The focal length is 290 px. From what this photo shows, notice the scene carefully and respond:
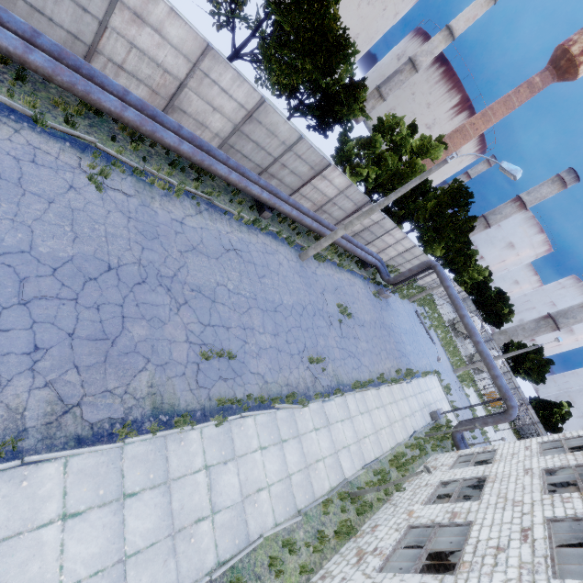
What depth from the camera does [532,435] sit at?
47876 millimetres

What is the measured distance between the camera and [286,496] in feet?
29.5

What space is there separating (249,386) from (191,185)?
8.61 meters

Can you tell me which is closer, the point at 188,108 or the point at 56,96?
the point at 56,96

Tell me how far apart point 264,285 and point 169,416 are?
22.9 feet

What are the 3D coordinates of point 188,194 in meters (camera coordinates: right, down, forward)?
(-4.23, -4.01, 12.11)

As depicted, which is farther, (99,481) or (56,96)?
(56,96)

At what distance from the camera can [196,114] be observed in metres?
13.2

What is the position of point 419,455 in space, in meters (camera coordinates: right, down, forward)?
(7.41, 9.54, 17.04)

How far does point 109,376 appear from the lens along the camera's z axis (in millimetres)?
6818

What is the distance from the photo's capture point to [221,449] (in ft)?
26.5

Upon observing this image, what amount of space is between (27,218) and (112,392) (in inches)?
183

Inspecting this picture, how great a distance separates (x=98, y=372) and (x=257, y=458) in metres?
5.10

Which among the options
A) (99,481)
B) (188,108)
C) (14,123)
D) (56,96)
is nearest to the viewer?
(99,481)

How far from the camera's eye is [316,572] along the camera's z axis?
8.56 m

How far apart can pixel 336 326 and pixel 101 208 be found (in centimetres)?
1228

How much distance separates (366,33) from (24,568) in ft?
316

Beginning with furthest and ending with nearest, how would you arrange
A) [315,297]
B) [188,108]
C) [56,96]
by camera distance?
[315,297], [188,108], [56,96]

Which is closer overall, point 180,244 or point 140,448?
point 140,448

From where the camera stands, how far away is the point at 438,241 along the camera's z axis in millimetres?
32103

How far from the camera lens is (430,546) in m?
8.46

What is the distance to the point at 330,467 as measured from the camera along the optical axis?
434 inches

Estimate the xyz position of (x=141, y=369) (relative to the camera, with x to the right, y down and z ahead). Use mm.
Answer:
(-3789, 1973, 7446)
